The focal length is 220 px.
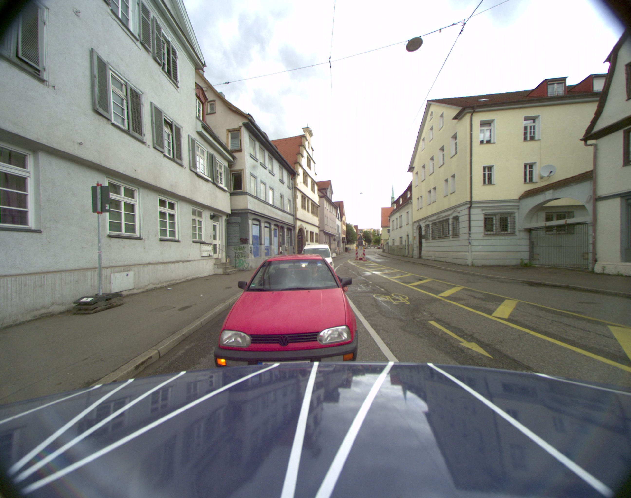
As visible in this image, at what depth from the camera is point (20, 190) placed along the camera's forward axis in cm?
450

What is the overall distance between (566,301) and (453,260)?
11.6 metres

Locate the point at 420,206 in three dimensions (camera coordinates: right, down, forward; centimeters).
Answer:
(1155, -502, 2471)

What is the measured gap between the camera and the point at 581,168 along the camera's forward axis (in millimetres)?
14378

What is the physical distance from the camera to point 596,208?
10490 mm

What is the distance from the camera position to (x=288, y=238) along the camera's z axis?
74.8 ft

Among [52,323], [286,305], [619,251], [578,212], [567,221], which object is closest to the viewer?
[286,305]

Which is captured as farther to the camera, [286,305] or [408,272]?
[408,272]

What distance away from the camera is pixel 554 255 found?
14.9 m

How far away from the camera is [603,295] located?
23.3 feet

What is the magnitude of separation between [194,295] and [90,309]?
280 centimetres

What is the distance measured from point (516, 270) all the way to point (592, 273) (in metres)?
3.02

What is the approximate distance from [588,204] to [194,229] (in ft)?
63.3

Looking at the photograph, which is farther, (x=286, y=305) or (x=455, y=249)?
(x=455, y=249)

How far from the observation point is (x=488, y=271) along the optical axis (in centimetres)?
1365

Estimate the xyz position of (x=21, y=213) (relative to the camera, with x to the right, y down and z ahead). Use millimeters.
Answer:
(-6029, -777, 4518)

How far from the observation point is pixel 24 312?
430 centimetres

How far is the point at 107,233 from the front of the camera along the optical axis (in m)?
6.25

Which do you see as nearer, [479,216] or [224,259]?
[224,259]

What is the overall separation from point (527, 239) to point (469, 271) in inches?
197

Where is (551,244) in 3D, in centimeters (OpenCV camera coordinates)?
(1579, -46, 1491)

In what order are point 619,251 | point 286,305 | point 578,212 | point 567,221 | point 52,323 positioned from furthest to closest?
1. point 578,212
2. point 567,221
3. point 619,251
4. point 52,323
5. point 286,305

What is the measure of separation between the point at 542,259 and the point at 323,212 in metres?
27.5
